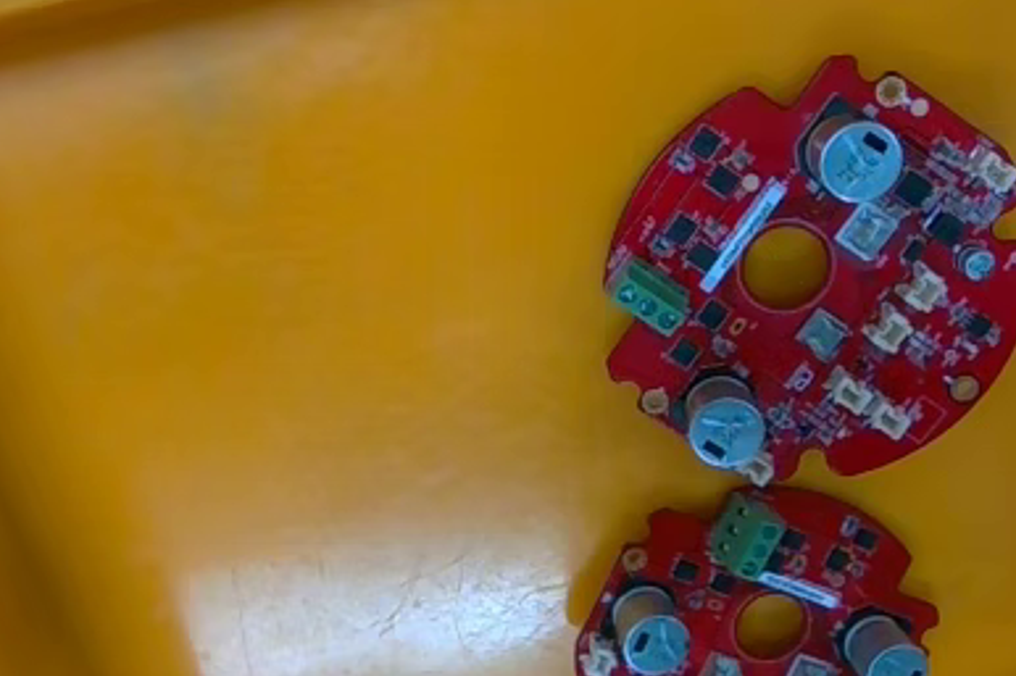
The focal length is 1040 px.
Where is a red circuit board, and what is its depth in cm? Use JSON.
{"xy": [927, 348], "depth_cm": 22.8}
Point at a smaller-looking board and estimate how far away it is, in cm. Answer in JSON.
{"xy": [690, 664], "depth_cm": 26.5}
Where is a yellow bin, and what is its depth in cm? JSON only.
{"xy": [269, 114], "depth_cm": 21.5}
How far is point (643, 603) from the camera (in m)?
0.249
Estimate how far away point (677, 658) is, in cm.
24.5
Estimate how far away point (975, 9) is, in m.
0.214
